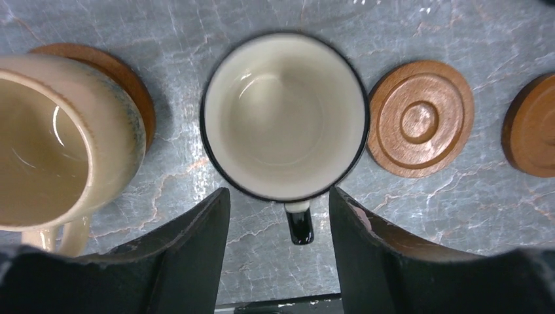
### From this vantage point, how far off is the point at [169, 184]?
10.0in

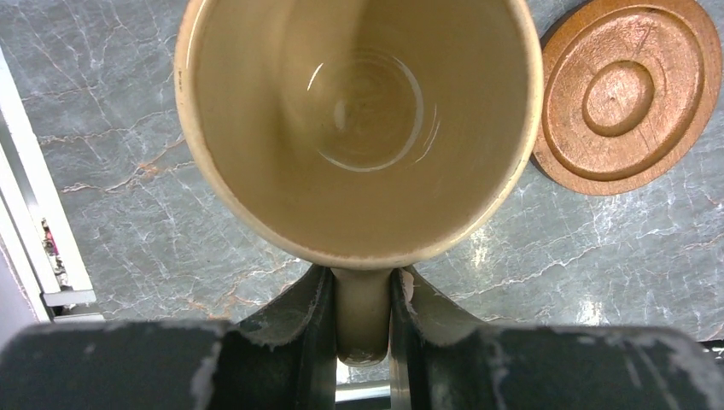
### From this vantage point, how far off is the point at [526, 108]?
3.3in

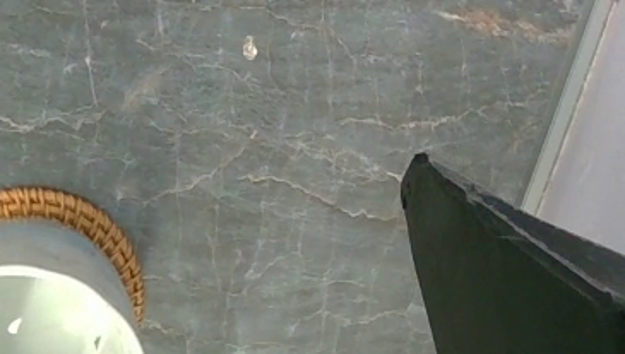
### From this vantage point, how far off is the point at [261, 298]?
13.5in

